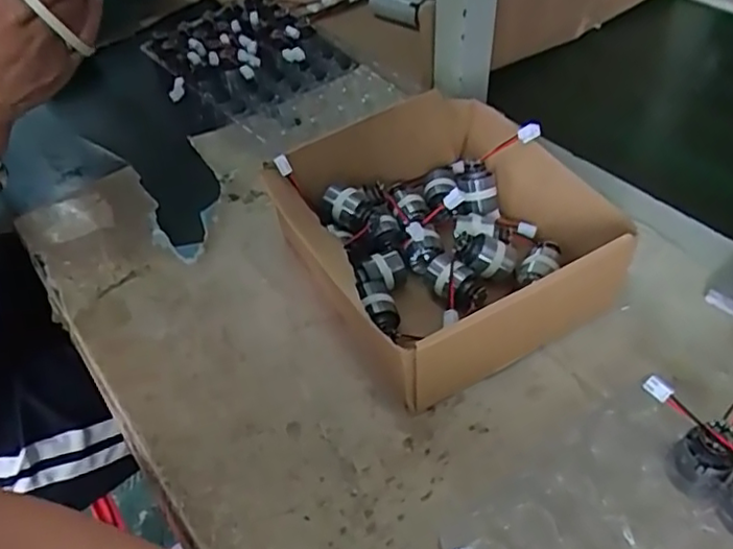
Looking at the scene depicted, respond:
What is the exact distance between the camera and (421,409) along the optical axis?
1.335 ft

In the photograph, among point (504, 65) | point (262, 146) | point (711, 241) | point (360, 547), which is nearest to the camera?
point (360, 547)

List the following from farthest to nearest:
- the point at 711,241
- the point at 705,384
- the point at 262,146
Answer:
1. the point at 262,146
2. the point at 711,241
3. the point at 705,384

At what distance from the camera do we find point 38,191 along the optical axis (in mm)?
598

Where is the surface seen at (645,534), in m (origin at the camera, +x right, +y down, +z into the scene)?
(0.152, 0.142, 0.351)

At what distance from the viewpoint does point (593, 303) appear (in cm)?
43.6

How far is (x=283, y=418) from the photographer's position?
0.416m

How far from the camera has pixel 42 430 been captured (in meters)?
0.605

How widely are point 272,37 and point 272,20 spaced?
26mm

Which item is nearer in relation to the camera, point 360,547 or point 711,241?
point 360,547

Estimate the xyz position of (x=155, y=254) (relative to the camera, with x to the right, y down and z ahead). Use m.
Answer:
(-0.173, -0.017, 0.527)

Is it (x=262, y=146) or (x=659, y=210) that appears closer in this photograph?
(x=659, y=210)

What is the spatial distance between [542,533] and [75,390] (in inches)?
18.20

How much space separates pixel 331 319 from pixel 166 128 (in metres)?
0.315

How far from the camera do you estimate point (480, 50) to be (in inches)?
24.14

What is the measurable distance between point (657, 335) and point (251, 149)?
1.295 ft

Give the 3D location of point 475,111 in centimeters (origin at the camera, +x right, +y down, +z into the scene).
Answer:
(9.3, -14.0, 55.2)

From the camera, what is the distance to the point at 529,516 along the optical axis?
36.0 centimetres

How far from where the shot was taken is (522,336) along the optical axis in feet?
1.363

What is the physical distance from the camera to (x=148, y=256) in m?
0.526

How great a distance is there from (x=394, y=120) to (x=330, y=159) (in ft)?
0.202

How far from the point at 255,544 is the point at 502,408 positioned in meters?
0.171

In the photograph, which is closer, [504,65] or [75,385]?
[75,385]
